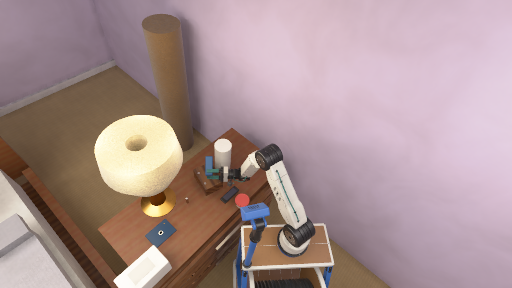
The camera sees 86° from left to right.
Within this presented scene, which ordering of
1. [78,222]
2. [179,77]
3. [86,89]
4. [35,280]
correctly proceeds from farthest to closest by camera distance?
[86,89] → [78,222] → [179,77] → [35,280]

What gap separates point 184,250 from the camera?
1622 millimetres

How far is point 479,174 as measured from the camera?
4.209ft

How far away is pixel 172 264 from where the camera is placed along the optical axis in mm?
1569

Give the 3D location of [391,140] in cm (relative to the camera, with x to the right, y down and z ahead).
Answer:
(73.3, -1.9, 149.4)

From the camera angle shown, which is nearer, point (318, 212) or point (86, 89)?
point (318, 212)

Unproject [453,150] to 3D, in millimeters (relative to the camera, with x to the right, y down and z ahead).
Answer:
(930, 31, 1300)

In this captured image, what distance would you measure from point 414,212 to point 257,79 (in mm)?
1313

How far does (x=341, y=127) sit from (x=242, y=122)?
954 mm

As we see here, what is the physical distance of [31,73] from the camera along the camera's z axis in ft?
9.660

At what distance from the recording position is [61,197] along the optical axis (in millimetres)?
2471

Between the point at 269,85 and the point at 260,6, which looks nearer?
the point at 260,6

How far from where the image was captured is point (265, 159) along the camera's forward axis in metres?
1.314

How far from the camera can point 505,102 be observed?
1.060 meters

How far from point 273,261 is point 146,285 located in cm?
66.8

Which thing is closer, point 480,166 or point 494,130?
point 494,130

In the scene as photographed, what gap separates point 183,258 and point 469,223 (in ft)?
5.167

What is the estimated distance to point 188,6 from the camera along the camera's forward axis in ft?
6.512

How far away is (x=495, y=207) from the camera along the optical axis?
132.1 centimetres

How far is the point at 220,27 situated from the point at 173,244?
1435mm

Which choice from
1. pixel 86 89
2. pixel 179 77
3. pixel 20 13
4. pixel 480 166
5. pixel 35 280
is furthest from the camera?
pixel 86 89

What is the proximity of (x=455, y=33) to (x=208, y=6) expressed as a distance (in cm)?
143.1

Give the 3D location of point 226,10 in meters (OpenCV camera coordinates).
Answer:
(-0.188, -0.850, 1.759)
